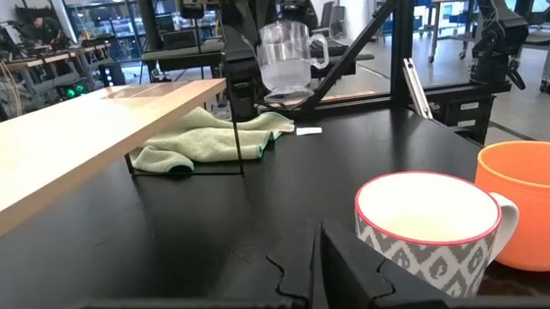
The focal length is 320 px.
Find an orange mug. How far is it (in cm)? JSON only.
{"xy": [543, 173], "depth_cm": 28.4}
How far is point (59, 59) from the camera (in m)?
3.985
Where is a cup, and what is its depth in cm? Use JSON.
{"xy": [438, 225], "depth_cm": 17.5}
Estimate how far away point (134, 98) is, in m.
0.389
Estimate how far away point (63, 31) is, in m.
4.016
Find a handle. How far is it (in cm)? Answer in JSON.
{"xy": [508, 207], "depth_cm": 20.7}
